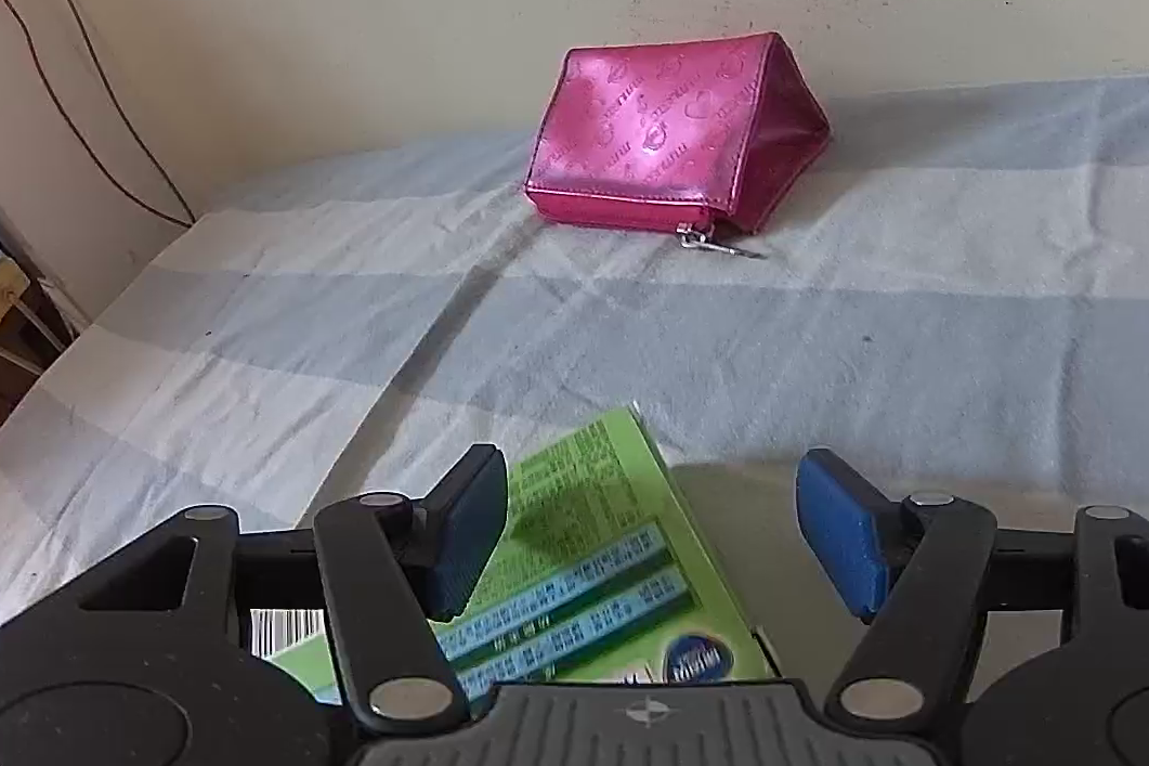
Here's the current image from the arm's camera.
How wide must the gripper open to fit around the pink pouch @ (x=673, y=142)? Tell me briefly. In reality, the pink pouch @ (x=673, y=142) is 6.8 centimetres wide.
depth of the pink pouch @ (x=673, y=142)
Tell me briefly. Looking through the camera, the pink pouch @ (x=673, y=142) is about 26.7 centimetres away.
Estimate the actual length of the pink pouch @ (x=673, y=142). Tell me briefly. The estimated length of the pink pouch @ (x=673, y=142) is 10.6 centimetres.
